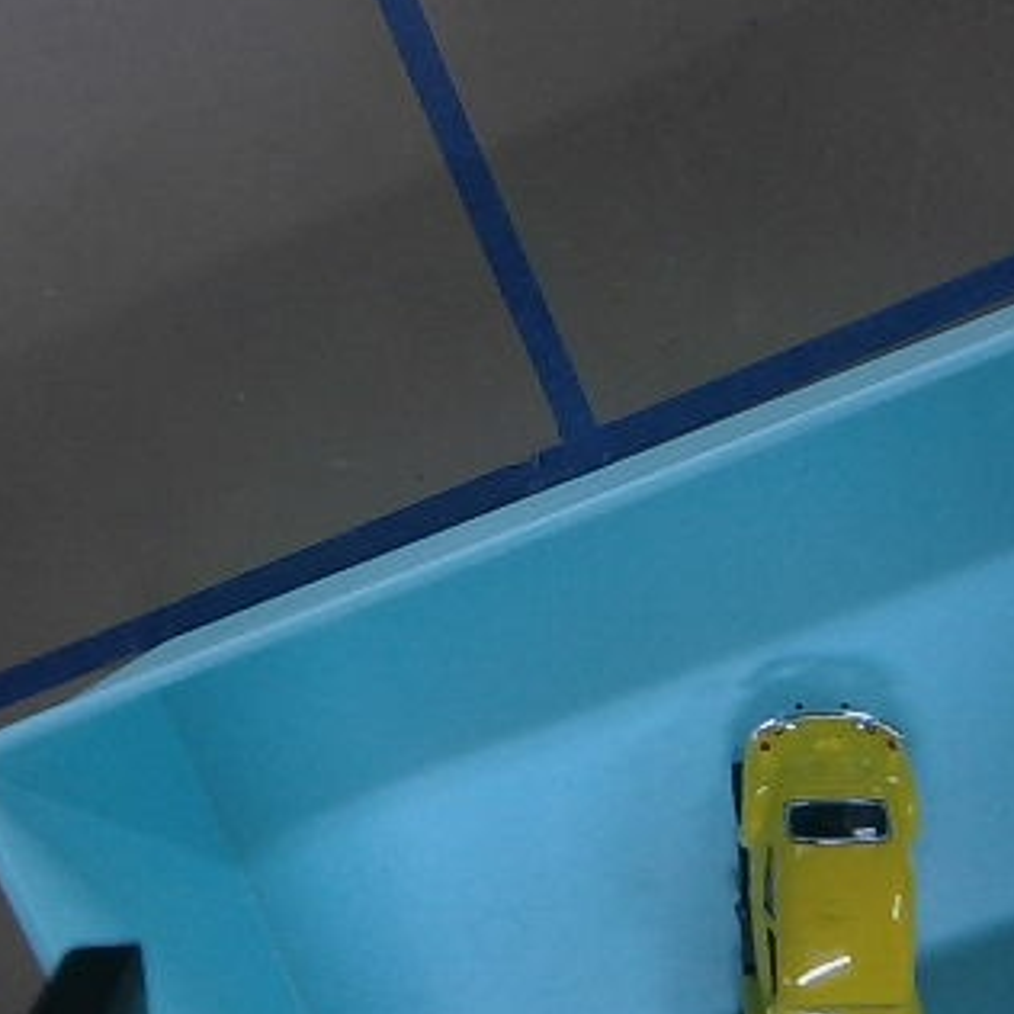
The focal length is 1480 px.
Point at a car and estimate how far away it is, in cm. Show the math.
Pixel: (819, 781)
Edges: (741, 908), (914, 901)
Size in pixels = sqrt((914 - 741)**2 + (908 - 901)**2) = 173 px
True size ~ 4.4 cm
Depth = focal length * true size / size in pixels = 1480 * 4.4 / 173 = 37.6 cm
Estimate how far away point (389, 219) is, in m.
0.404
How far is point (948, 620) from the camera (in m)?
0.395
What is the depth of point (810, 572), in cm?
39.6
